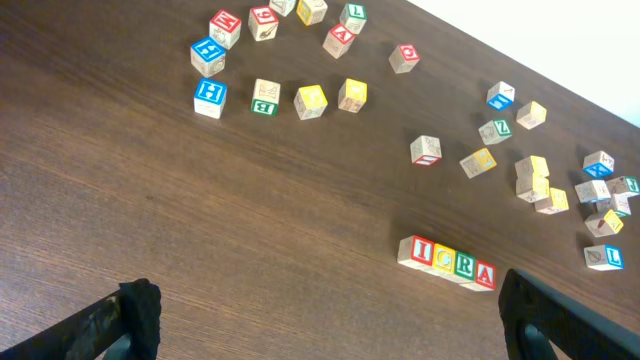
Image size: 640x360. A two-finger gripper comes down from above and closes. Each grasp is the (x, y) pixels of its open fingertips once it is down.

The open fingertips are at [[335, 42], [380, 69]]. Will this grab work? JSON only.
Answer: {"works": false, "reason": "finger_hits_object"}

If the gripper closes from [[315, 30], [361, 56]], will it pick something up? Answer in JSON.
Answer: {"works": true}

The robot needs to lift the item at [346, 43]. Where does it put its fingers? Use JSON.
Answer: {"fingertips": [[323, 34], [350, 57]]}

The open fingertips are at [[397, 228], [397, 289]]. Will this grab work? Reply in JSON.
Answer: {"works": false, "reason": "off_balance"}

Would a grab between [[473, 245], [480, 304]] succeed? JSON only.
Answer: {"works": false, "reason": "off_balance"}

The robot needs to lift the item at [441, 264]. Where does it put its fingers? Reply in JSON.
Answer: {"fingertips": [[449, 240], [451, 299]]}

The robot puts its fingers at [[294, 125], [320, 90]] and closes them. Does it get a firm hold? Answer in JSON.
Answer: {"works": true}

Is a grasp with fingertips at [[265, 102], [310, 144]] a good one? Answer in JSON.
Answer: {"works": false, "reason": "misses"}

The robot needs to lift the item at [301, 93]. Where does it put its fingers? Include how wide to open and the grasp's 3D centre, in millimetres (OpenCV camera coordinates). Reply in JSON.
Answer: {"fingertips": [[285, 87], [328, 128]], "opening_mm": 79, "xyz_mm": [-18, -96, 431]}

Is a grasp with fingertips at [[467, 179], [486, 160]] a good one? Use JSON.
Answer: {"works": true}

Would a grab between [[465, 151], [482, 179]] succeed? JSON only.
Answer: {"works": true}

